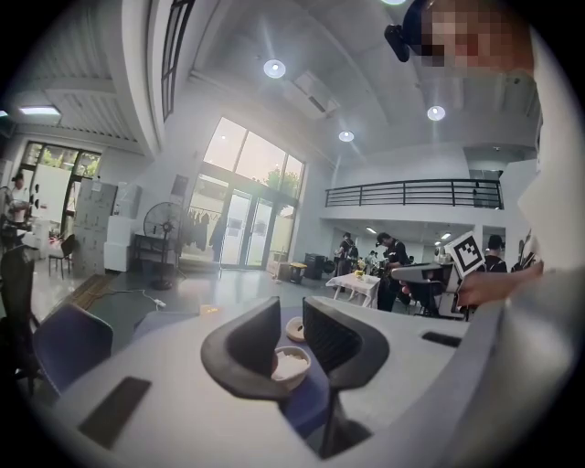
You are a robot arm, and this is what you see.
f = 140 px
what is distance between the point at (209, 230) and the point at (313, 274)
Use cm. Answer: About 371.8 cm apart.
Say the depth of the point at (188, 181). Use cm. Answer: The depth is 272.0 cm.
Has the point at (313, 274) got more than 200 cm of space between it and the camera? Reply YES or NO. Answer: YES
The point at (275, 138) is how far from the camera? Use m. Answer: It's about 4.509 m away.
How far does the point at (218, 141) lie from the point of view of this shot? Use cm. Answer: That's 324.3 cm.
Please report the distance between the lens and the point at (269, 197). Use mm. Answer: Somewhere near 4630 mm.
